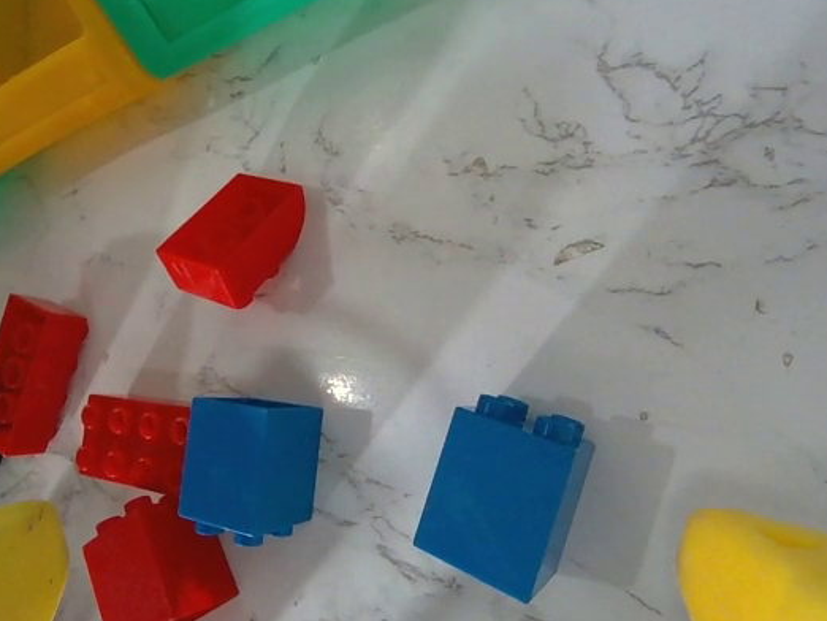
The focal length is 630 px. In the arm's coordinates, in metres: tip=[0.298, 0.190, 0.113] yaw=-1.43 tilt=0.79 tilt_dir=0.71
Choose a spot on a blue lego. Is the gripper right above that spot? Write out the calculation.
Blue lego: pixel (504, 501)
Spot straight below the gripper: (506, 499)
Gap right in the picture ≈ -0.001 m
Gap up in the picture ≈ -0.001 m
Picture right, in the arm's axes = (cos(yaw), sin(yaw)) = (cos(-1.43), sin(-1.43)) = (0.140, -0.990)
Picture up, in the arm's axes = (-sin(yaw), cos(yaw)) = (0.990, 0.140)
Move = gap right × picture right + gap up × picture up = -0.001 × (0.140, -0.990) + (-0.001) × (0.990, 0.140) = (-0.001, 0.001) m
Goal = tip + move = (0.298, 0.190) + (-0.001, 0.001) = (0.297, 0.191) m
Length of the move = √((-0.001)² + 0.001²) = 0.001 m
Lined up (within 0.02 m)? 0.001 < 0.02, so yes
